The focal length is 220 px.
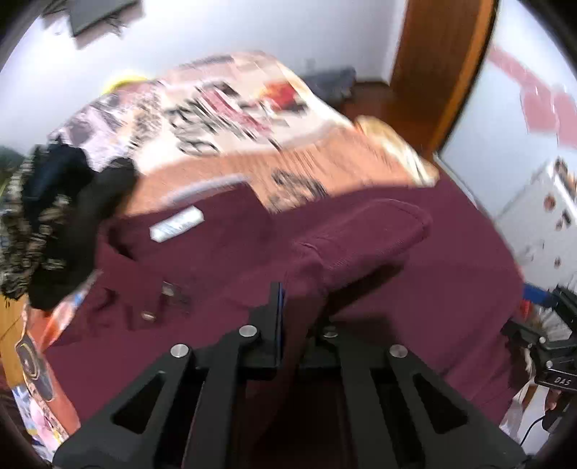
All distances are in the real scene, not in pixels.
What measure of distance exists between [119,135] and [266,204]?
41.8cm

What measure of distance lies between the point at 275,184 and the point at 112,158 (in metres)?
0.356

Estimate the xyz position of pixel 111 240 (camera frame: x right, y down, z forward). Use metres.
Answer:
(-0.182, 0.007, 0.173)

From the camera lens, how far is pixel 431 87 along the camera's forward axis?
119.0 cm

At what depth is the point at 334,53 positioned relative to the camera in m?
1.237

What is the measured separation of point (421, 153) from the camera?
3.767 ft

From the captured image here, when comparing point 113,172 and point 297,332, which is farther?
point 113,172

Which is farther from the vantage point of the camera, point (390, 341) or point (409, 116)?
point (409, 116)

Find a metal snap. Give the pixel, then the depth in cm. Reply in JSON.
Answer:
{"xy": [148, 316], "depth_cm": 17.0}

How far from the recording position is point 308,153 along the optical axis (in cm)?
33.4

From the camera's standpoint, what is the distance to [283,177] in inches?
11.70

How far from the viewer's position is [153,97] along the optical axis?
0.387 metres

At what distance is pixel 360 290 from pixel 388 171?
0.175 meters

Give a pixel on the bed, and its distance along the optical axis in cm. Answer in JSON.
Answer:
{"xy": [325, 162], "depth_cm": 31.9}

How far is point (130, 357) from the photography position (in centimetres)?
14.8

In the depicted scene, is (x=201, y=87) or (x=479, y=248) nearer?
(x=479, y=248)

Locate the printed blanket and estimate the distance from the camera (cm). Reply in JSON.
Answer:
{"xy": [234, 108], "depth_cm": 42.5}

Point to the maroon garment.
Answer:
(361, 245)

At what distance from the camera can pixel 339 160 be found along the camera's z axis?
30.1 centimetres

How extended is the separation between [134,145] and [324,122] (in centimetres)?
39.6

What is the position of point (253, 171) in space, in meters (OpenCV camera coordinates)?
(-0.049, -0.083, 0.291)
